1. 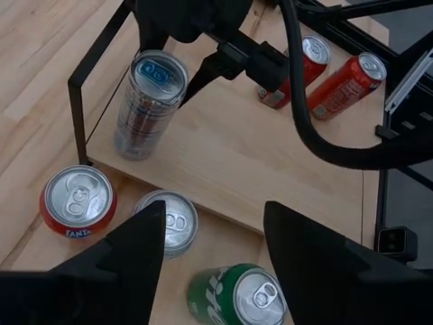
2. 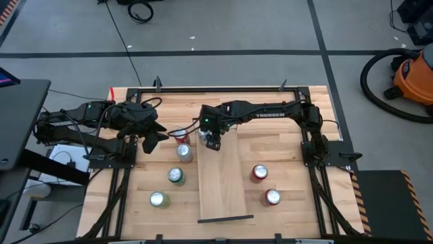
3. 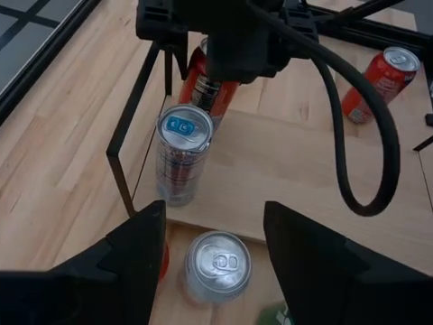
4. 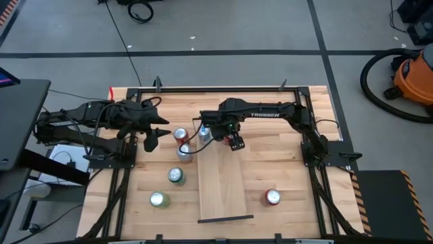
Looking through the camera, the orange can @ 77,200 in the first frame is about 24.6 cm away.
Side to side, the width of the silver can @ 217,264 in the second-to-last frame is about 6.1 cm.
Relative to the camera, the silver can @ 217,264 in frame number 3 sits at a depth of 26.6 cm.
